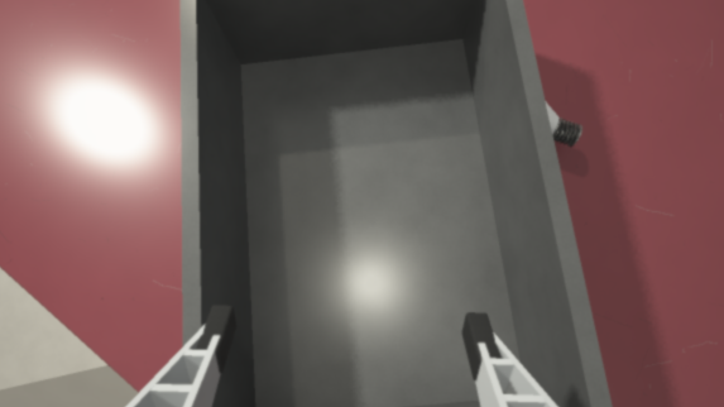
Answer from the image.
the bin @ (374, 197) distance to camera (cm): 26.3
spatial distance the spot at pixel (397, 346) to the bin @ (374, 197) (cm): 8.5
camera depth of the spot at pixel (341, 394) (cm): 24.0
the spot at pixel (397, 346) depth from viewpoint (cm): 24.4
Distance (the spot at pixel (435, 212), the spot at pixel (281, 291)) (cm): 10.0
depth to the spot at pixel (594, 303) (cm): 25.0
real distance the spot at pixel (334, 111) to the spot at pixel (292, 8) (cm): 6.5
